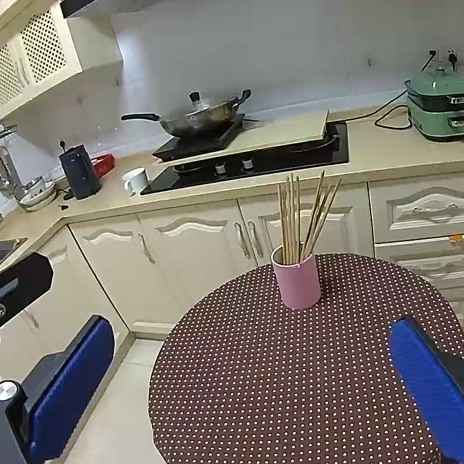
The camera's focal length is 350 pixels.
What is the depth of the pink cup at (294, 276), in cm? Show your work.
True size ≈ 7.8 cm
Edges: (277, 280), (318, 273)
Size in pixels = √((318 - 277)² + (280 - 273)²) = 42 px
Distance from the camera = focal length × true size / size in pixels = 350 × 7.8 / 42 = 65.0 cm
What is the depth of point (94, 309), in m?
1.464
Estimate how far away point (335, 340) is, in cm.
57.1
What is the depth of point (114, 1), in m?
1.059
